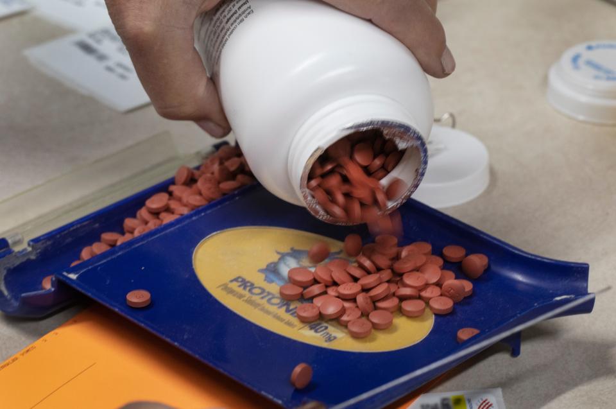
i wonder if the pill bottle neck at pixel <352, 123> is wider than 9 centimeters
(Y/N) N.
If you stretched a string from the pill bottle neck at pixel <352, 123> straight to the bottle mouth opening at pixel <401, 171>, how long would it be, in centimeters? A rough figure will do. 5 centimeters.
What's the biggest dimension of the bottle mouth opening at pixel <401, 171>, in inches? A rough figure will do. 2 inches.
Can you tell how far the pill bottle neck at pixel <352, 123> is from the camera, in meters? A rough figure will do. 0.45 meters.
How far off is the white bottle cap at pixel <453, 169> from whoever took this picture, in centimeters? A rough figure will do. 59 centimeters.
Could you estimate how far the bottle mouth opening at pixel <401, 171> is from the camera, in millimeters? 486 millimeters.
